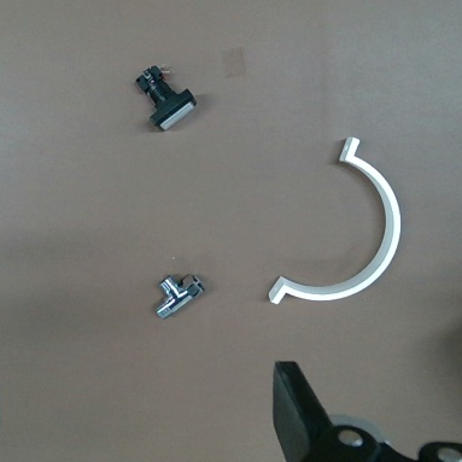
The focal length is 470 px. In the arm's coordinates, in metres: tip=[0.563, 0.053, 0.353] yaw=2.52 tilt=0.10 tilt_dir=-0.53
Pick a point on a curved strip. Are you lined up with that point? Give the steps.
Curved strip: pixel (361, 281)
Spot straight below the gripper: (192, 221)
Offset right in the image ≈ 0.180 m
Offset up in the image ≈ -0.064 m
Image right, in the arm's axes = (cos(yaw), sin(yaw)) = (cos(2.52), sin(2.52)) = (-0.813, 0.582)
Image up, in the arm's axes = (-sin(yaw), cos(yaw)) = (-0.582, -0.813)
Move = offset right · image right + offset up · image up = 0.180 · (-0.813, 0.582) + (-0.064) · (-0.582, -0.813) = (-0.109, 0.157) m
New position = tip + move = (0.563, 0.053) + (-0.109, 0.157) = (0.454, 0.210) m
Length of the move = √((-0.109)² + 0.157²) = 0.191 m
Lined up (within 0.02 m)? 0.191 ≥ 0.02, so no
